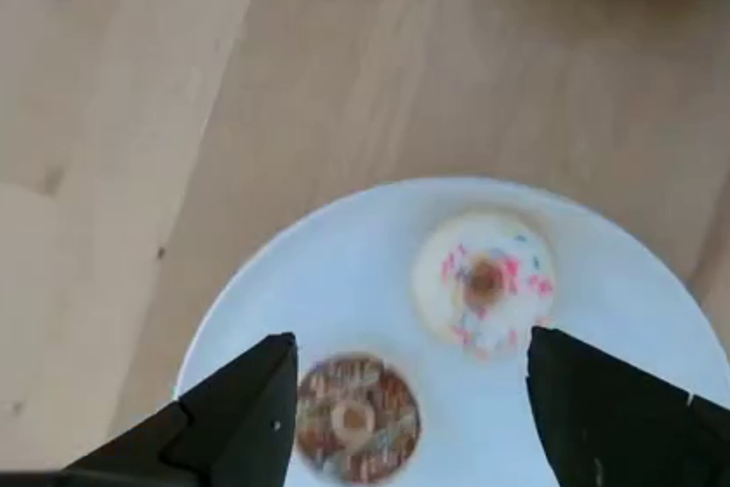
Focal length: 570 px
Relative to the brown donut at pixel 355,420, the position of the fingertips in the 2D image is higher.
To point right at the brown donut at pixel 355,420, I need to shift 1 cm to the left and 7 cm down.
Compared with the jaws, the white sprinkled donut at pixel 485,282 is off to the right.
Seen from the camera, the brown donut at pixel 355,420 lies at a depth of 20 cm.
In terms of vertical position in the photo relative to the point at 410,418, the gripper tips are further up.
